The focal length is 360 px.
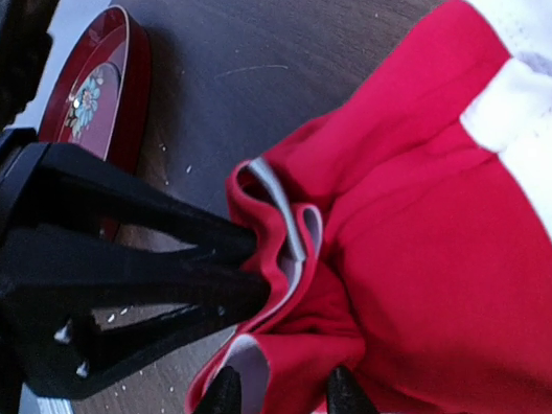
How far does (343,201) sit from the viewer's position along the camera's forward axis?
10.4cm

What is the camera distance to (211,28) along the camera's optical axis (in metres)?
0.202

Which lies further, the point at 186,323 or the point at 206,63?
the point at 206,63

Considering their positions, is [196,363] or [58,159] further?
[196,363]

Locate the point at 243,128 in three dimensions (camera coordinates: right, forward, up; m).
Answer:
(-0.016, 0.166, 0.037)

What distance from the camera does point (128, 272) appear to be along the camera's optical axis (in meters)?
0.088

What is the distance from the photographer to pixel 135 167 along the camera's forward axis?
230 mm

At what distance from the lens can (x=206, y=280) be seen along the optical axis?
9.9 cm

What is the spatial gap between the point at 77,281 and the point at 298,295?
6.1 centimetres

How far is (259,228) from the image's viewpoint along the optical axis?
0.387ft

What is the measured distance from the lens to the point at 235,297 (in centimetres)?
10.5

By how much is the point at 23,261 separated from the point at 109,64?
0.230m

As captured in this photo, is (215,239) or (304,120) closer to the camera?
(215,239)

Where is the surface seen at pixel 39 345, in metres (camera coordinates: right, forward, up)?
(-0.069, 0.083, -0.041)

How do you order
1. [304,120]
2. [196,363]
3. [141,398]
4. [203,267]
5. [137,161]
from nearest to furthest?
[203,267] → [304,120] → [196,363] → [141,398] → [137,161]

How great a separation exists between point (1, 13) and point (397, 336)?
4.96 inches

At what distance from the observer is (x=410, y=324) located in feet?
0.287

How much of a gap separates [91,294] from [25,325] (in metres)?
0.023

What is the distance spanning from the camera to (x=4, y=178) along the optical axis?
0.316 ft

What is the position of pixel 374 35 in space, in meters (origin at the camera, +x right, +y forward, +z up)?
(0.039, 0.125, 0.067)

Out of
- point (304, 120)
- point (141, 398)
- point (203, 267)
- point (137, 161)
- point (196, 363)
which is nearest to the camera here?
point (203, 267)

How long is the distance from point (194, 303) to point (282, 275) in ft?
0.093

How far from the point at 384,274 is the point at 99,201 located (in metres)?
0.090
